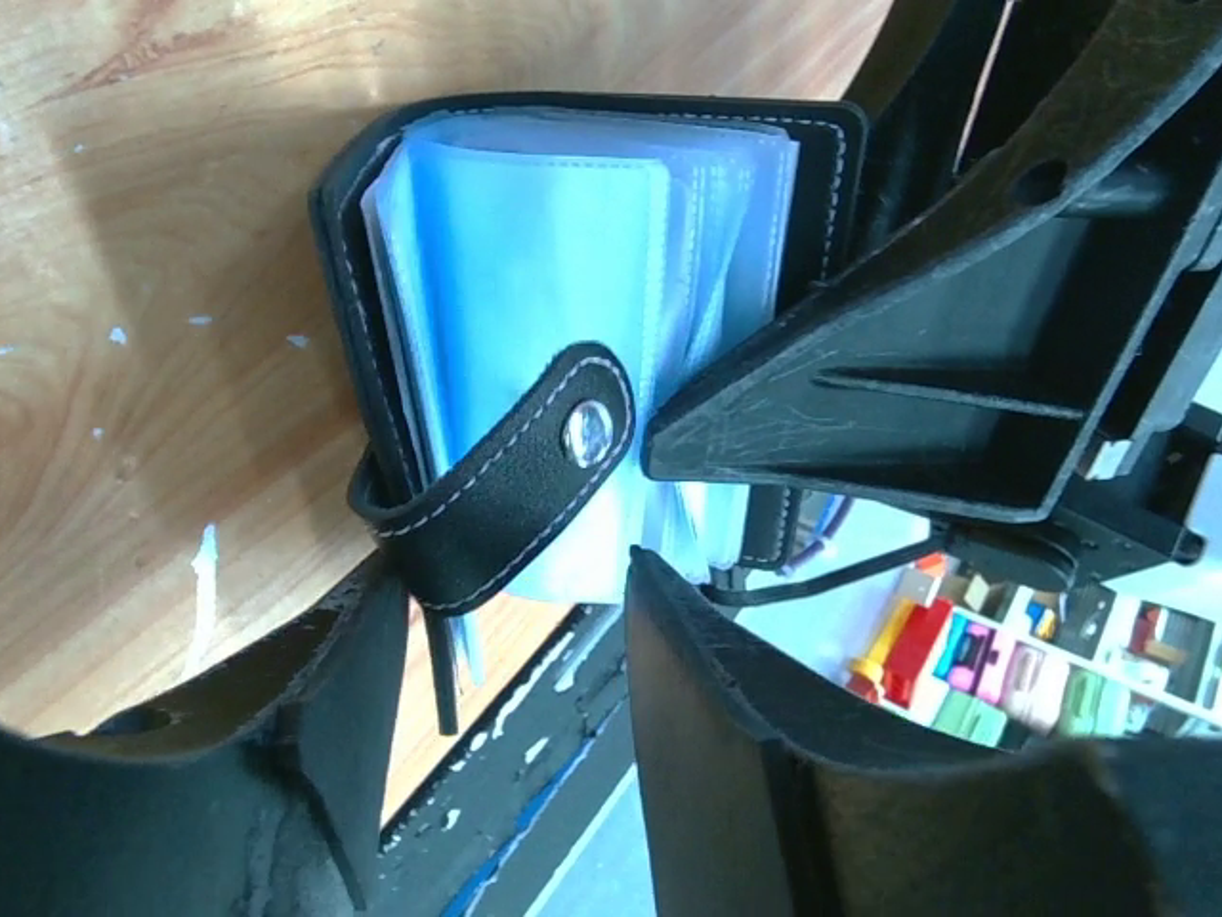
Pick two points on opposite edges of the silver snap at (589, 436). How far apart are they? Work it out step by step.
Physical span ≈ 1.1 cm
Edges: (589, 400), (589, 467)
Span in the image = 467 − 400 = 67 px
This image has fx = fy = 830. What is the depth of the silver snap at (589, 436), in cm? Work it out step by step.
Depth = focal length × physical span ÷ span in the image = 830 × 1.1 ÷ 67 = 13.6 cm
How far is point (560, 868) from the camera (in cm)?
34.8
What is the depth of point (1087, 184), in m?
0.125
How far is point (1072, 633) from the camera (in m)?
3.862
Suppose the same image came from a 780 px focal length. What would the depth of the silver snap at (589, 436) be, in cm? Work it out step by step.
Depth = focal length × physical span ÷ span in the image = 780 × 1.1 ÷ 67 = 12.8 cm
